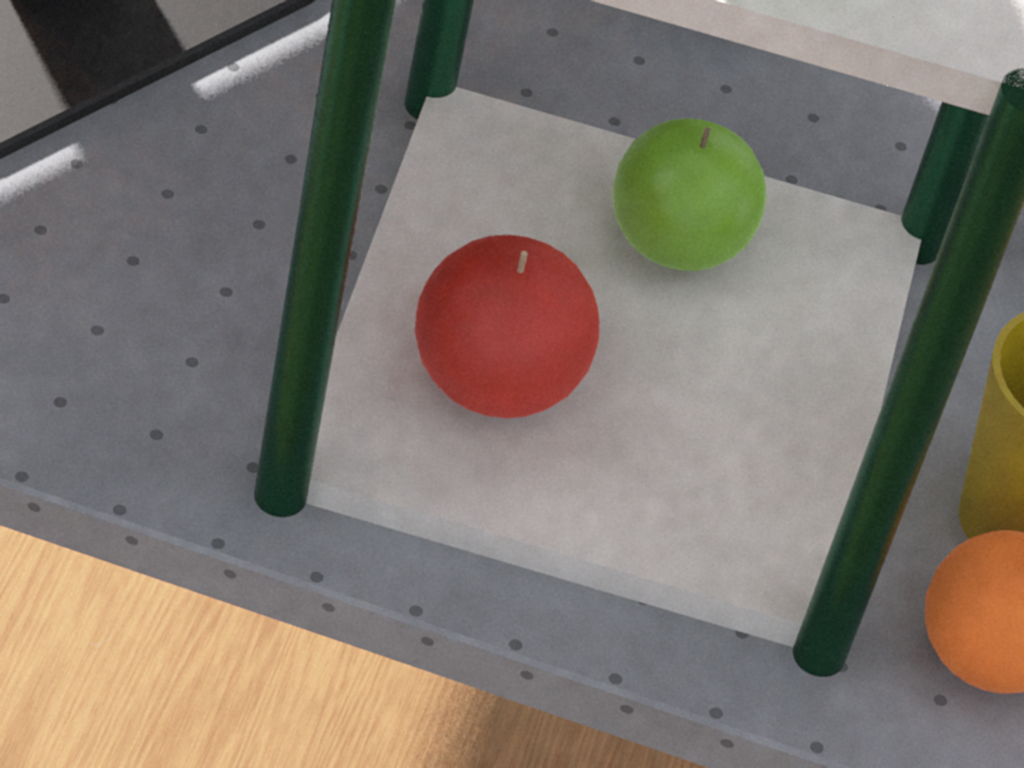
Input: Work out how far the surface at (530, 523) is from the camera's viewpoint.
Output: 1.41 m.
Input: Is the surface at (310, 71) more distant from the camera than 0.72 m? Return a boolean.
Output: True
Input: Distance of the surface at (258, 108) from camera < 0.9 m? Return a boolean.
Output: False
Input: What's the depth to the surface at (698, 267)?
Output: 1.48 m.
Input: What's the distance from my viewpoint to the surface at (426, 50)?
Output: 1.53 m.
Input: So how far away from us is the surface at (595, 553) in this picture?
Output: 1.40 m.
